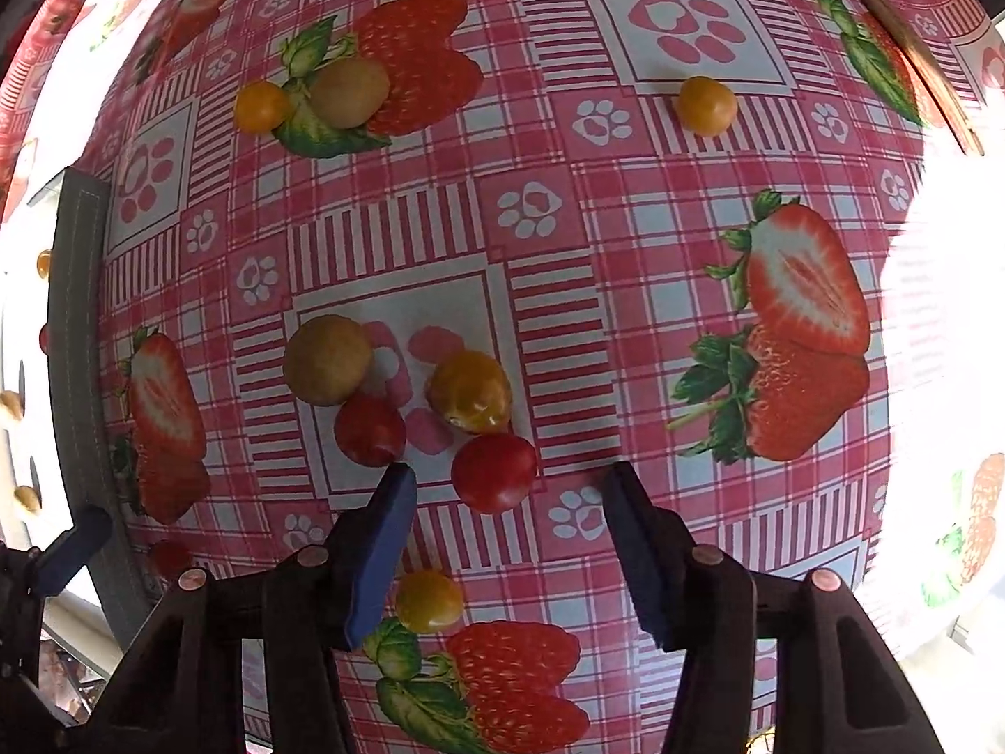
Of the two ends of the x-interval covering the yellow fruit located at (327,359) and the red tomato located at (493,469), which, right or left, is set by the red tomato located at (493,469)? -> right
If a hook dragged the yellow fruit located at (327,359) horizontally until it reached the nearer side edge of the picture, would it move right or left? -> left
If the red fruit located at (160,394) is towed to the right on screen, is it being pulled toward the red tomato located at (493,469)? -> yes
